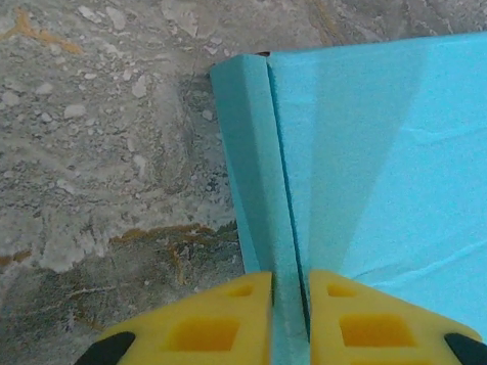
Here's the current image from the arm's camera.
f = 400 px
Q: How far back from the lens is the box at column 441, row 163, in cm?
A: Depth: 10.9cm.
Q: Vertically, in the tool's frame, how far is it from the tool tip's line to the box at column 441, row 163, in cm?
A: 2.0cm up in the tool frame.
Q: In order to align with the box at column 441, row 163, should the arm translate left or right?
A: right
